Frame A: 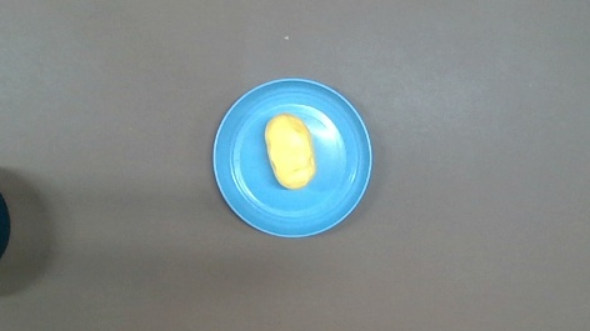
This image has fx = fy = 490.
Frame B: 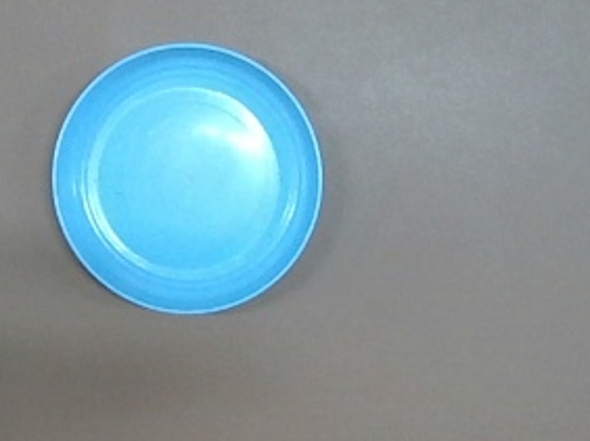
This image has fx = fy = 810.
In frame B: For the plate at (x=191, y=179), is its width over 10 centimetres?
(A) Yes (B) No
A
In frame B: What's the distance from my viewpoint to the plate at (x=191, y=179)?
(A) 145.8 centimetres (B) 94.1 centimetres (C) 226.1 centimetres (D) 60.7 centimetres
D
